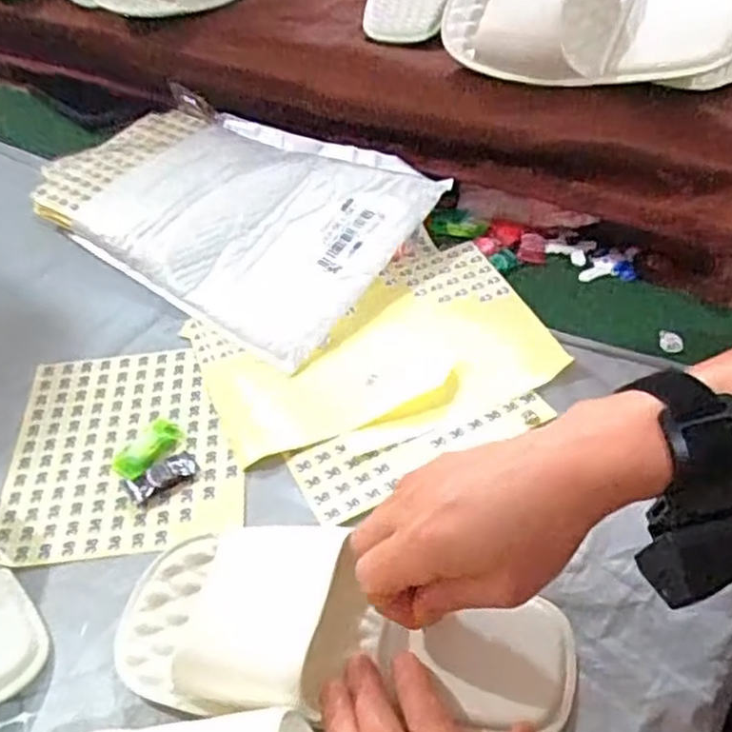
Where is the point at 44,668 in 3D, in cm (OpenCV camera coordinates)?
(-17.3, 16.3, 38.2)

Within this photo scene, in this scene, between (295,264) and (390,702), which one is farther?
(295,264)

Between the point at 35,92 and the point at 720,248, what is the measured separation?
764mm

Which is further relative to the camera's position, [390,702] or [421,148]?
[421,148]

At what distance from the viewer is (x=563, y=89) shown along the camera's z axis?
560 mm

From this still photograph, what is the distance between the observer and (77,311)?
58.0 cm

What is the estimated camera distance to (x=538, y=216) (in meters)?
0.602

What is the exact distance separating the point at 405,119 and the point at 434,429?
0.279 m

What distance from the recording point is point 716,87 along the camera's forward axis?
0.545m

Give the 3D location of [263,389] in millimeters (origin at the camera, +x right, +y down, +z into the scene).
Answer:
(-73, 17, 507)

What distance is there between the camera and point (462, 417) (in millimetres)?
477

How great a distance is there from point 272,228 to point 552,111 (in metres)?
0.239

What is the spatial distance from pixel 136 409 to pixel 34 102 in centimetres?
52.7

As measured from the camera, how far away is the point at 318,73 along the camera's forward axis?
0.649 meters

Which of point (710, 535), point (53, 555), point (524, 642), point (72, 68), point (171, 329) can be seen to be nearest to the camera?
point (710, 535)

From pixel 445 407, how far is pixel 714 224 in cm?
22.2

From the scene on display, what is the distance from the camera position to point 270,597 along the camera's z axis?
0.376m

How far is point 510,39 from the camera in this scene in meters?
0.564

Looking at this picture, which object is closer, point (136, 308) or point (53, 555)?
point (53, 555)

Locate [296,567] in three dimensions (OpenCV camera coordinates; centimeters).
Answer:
(-3.8, 10.9, 38.4)

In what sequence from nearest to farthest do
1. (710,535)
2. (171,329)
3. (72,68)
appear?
1. (710,535)
2. (171,329)
3. (72,68)

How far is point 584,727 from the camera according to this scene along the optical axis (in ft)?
1.121
